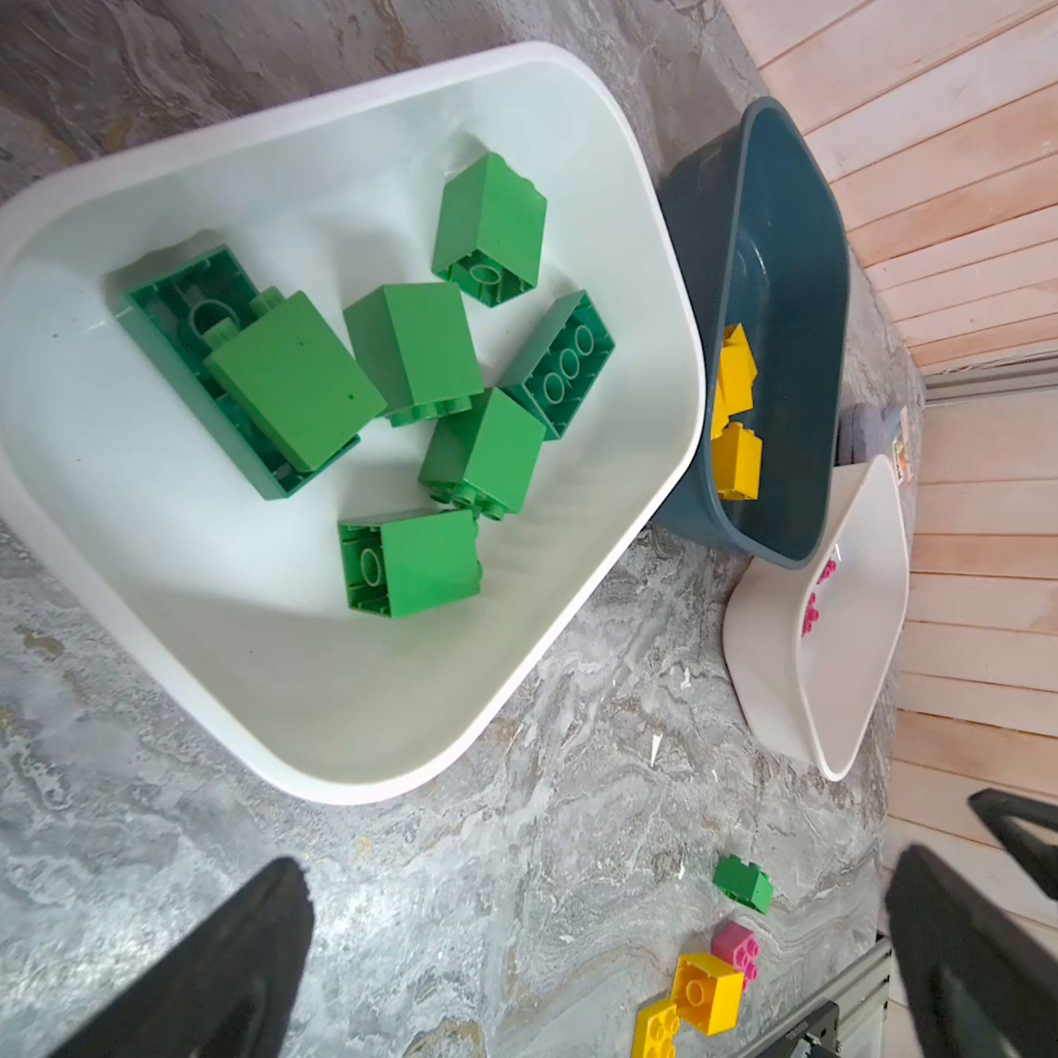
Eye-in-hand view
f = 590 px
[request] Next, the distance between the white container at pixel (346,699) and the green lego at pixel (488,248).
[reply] That's roughly 6.6 inches.
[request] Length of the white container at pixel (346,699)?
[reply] I make the white container at pixel (346,699) about 9.9 inches.
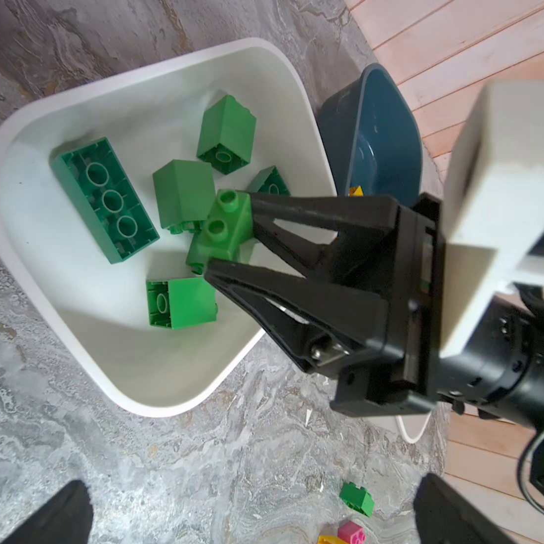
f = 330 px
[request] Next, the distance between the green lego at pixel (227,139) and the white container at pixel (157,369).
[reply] That's roughly 6.6 inches.
